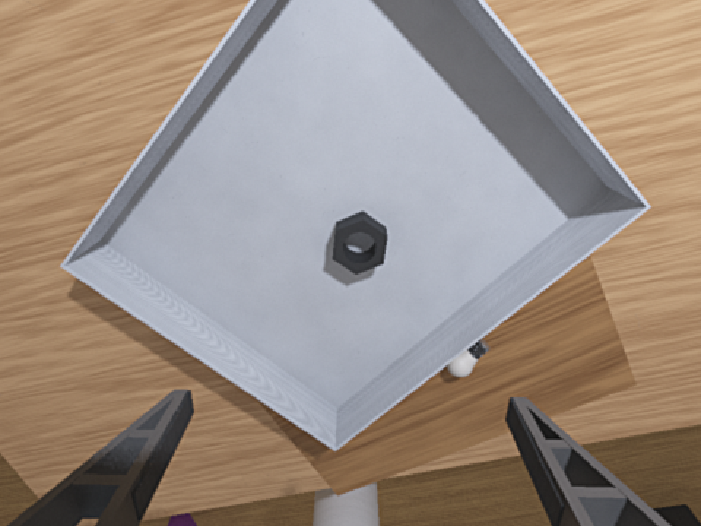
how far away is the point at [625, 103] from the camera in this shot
29.8 cm

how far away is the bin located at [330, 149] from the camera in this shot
30.9 cm

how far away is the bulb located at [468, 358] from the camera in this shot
36.8 cm

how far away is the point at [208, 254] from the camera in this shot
34.5 cm

